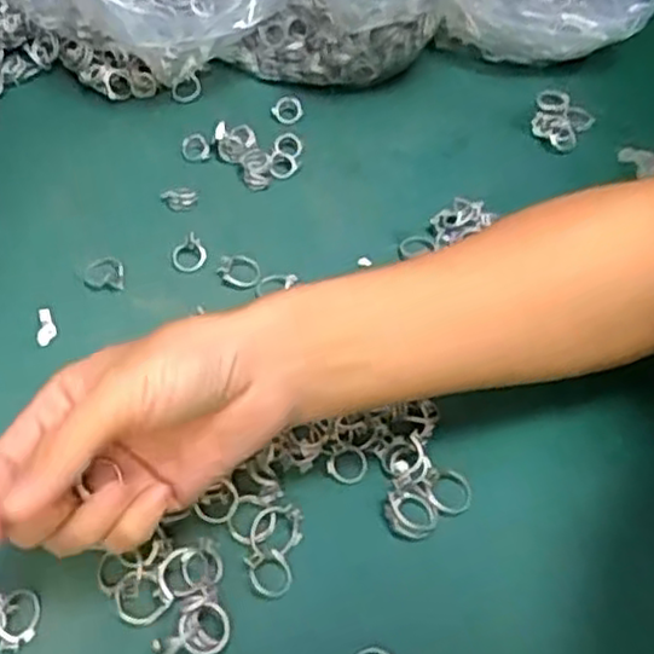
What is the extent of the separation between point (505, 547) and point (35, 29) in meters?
0.452

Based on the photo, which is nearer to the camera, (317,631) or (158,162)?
(317,631)

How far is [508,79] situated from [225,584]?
42.2cm

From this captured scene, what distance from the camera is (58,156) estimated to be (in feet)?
1.711

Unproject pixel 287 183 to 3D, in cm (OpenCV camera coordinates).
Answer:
(-2.6, -9.0, 52.0)

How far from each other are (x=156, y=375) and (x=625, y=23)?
1.496ft

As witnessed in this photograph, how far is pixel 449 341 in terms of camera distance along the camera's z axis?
1.144ft

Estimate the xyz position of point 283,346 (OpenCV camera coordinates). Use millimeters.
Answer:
(-17, 7, 317)

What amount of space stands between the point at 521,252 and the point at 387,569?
0.488 ft

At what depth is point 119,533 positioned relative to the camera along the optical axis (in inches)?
11.92

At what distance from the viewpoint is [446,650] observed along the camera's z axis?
353 mm

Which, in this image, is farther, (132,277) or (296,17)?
(296,17)

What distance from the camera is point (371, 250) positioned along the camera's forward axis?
0.484 meters

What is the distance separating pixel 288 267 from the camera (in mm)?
470

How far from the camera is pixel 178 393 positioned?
0.294 meters

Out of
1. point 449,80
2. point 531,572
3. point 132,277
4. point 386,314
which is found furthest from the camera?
point 449,80

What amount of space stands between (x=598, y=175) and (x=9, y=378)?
387mm

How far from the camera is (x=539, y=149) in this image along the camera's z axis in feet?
1.860

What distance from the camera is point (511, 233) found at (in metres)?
0.371

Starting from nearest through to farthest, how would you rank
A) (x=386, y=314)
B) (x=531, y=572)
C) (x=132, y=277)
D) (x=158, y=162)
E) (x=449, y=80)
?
(x=386, y=314), (x=531, y=572), (x=132, y=277), (x=158, y=162), (x=449, y=80)

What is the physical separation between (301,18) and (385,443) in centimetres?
30.5

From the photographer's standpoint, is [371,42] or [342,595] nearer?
[342,595]

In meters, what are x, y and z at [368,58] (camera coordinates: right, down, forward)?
(0.026, -0.179, 0.556)
